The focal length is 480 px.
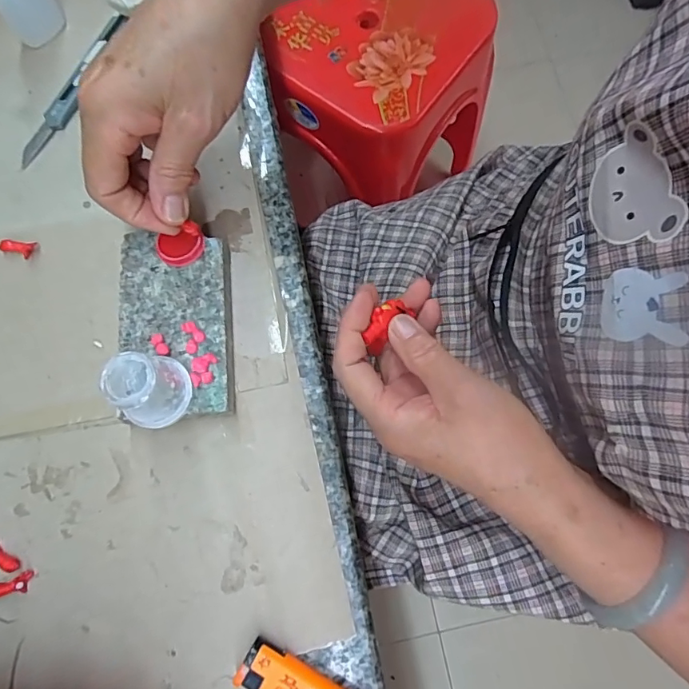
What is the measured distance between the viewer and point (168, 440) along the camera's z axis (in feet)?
0.891

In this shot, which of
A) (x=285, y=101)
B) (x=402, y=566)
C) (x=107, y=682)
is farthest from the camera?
(x=285, y=101)

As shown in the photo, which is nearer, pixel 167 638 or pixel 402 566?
pixel 167 638

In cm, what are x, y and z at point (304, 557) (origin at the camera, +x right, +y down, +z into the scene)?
(-2.2, 11.5, 25.7)

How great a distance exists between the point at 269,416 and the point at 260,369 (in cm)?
2.8

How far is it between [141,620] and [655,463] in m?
0.260

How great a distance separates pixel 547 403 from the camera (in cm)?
32.0

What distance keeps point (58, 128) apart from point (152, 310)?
15.9 centimetres

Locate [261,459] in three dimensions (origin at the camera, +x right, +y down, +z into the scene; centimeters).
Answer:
(-4.7, 6.5, 27.0)

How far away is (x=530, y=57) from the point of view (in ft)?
4.254

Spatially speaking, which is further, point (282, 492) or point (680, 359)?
point (282, 492)

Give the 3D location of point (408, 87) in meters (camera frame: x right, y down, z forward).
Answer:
(0.084, -0.336, 0.630)

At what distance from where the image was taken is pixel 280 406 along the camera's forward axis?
0.277m

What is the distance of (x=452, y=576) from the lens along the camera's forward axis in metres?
0.307

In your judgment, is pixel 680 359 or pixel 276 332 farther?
pixel 276 332

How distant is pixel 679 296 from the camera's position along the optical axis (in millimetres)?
196

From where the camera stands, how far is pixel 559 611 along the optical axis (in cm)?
29.5

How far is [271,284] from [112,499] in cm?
15.2

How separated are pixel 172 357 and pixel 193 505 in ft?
0.271

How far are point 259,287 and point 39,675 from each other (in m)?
0.235

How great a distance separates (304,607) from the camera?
25.0 cm

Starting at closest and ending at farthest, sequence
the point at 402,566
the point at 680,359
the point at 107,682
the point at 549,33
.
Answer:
1. the point at 680,359
2. the point at 107,682
3. the point at 402,566
4. the point at 549,33

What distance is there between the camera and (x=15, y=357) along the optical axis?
11.18 inches
